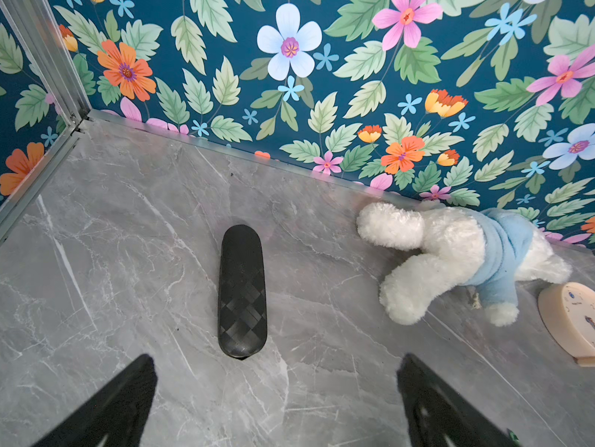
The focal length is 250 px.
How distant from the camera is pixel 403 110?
1.327 feet

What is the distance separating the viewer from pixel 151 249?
1.106 ft

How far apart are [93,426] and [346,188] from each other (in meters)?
0.481

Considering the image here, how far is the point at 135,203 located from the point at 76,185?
3.41 inches

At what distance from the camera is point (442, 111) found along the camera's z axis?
402 mm

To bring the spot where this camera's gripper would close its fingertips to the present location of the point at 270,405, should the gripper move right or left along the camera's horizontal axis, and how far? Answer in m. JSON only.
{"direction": "left", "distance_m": 0.026}

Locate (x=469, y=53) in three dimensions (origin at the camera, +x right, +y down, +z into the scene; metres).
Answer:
(0.221, -0.206, 0.340)

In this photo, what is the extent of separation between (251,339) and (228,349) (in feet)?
0.092

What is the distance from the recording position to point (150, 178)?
1.276 feet

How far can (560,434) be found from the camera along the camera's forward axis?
38.6cm

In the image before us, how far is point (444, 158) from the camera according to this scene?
18.70 inches

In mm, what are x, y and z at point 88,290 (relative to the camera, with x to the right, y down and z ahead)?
(-259, 77, 291)

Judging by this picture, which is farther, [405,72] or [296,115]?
[296,115]

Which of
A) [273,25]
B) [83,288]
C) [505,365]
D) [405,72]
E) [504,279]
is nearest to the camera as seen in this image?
[83,288]

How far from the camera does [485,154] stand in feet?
1.521

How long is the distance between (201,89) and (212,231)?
21.3cm

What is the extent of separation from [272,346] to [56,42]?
0.509 meters

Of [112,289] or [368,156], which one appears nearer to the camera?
[112,289]

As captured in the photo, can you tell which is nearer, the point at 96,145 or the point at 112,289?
the point at 112,289

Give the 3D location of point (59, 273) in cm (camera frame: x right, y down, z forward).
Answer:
(-29.6, 5.8, 29.0)

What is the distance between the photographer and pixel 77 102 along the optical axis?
0.401m

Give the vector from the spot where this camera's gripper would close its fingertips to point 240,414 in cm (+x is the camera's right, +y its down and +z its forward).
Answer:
(-6.0, 15.3, 18.5)

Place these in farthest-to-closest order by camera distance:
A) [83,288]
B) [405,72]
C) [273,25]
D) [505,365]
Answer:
[505,365], [405,72], [273,25], [83,288]

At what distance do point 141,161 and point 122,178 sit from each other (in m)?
0.043

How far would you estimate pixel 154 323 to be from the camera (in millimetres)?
296

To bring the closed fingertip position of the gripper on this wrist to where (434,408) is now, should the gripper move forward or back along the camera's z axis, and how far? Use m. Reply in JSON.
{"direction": "back", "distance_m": 0.018}

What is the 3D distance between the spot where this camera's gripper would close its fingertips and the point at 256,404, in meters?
0.248
